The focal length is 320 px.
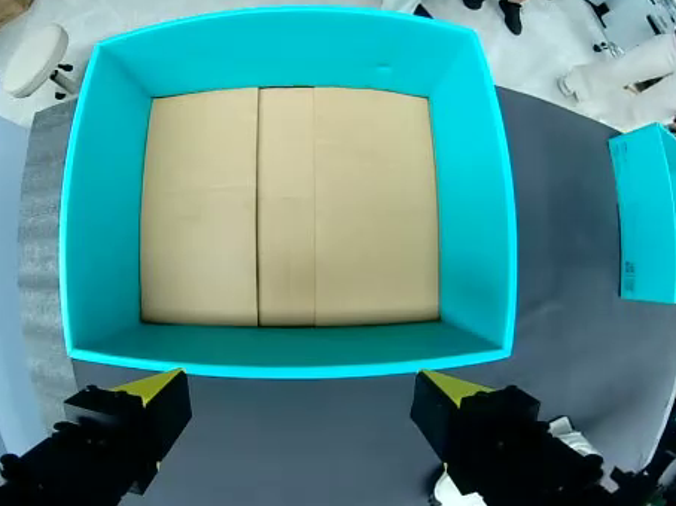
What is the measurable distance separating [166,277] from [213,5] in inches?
45.58

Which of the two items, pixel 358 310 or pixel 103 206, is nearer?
pixel 103 206

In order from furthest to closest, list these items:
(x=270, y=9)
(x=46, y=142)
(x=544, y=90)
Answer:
(x=544, y=90), (x=46, y=142), (x=270, y=9)

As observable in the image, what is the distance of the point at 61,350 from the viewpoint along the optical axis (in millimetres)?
303

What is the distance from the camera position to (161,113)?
0.321 meters

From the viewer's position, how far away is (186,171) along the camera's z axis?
324 millimetres

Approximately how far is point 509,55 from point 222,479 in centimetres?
184.1

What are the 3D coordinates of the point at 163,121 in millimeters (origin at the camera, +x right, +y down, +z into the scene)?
(-212, -166, 321)

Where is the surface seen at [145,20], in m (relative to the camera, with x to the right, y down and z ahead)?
(-0.731, -0.945, 0.817)

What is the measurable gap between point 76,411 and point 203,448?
37.0cm

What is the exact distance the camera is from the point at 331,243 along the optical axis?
34.4 centimetres

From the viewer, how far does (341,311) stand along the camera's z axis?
0.343m

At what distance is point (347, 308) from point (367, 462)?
0.714ft

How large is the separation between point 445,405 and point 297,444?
33.6 centimetres

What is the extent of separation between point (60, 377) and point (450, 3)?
1.922 m

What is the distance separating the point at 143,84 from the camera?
0.281m

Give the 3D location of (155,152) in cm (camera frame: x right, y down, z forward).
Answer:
(-21.7, -12.3, 32.0)

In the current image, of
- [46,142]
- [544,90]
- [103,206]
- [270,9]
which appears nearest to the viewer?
[270,9]

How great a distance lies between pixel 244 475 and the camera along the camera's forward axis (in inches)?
13.06

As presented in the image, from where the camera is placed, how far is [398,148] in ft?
1.167

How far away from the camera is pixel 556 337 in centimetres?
38.9

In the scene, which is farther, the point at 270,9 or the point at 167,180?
the point at 167,180
